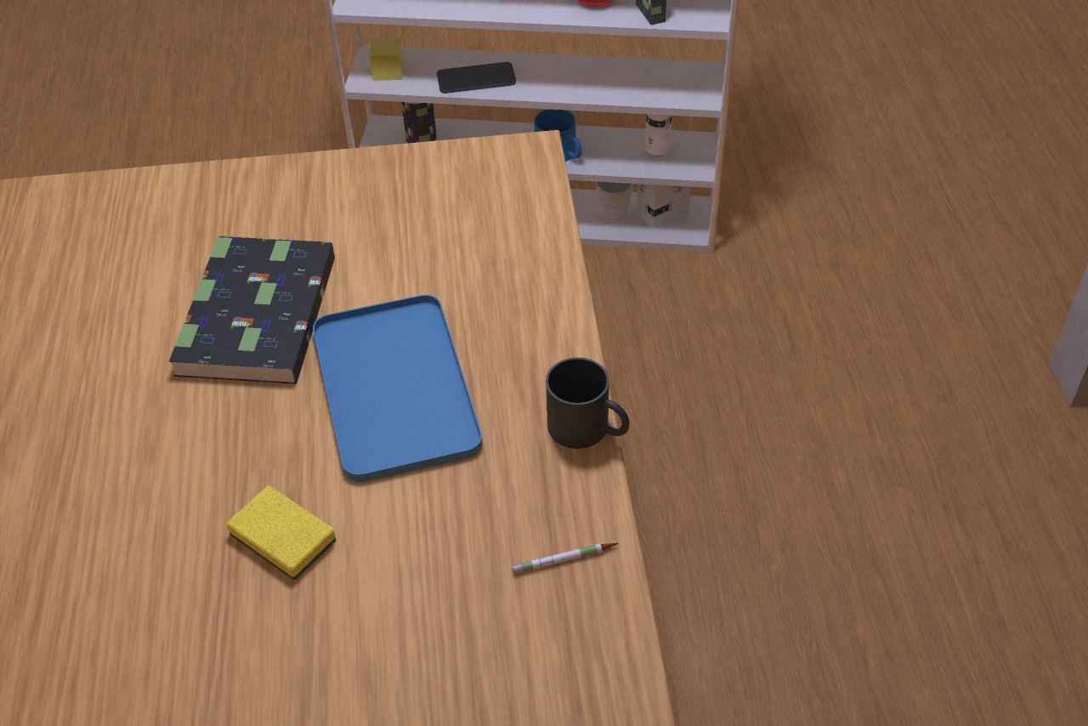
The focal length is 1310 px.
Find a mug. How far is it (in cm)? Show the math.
Pixel: (584, 416)
Opposite edges: (565, 359), (595, 444)
Span in pixels = √((595 − 565)² + (444 − 359)²) = 90 px
Actual span ≈ 11.4 cm
Depth = focal length × actual span / span in pixels = 1310 × 11.4 / 90 = 165.9 cm
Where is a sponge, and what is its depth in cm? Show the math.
Pixel: (281, 532)
Opposite edges: (262, 557), (299, 506)
Span in pixels = √((299 − 262)² + (557 − 506)²) = 63 px
Actual span ≈ 7.7 cm
Depth = focal length × actual span / span in pixels = 1310 × 7.7 / 63 = 160.1 cm
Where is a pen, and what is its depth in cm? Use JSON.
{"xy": [561, 558], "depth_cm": 154.8}
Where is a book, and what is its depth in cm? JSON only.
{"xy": [254, 310], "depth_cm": 180.8}
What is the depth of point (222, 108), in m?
3.233
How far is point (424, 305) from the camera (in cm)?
184.6
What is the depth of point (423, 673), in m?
1.460
